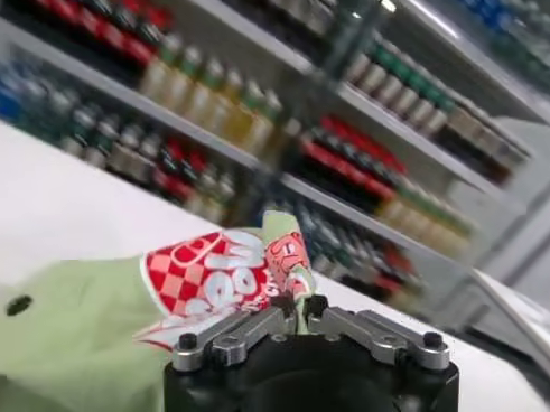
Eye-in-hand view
lens-to-spot at pixel (x=467, y=24) distance: 129 centimetres.
the spot at pixel (x=481, y=136) observed depth: 140 centimetres.
camera range to the spot at pixel (x=278, y=62): 143 centimetres.
dist the spot at pixel (x=278, y=62) to the spot at pixel (x=409, y=243): 89 centimetres.
depth to the spot at pixel (x=91, y=92): 132 centimetres.
the spot at pixel (x=409, y=243) range from camera: 148 centimetres.
the spot at pixel (x=129, y=186) camera range: 53 centimetres.
straight-line distance the spot at pixel (x=7, y=115) to the spot at pixel (x=91, y=92): 29 centimetres.
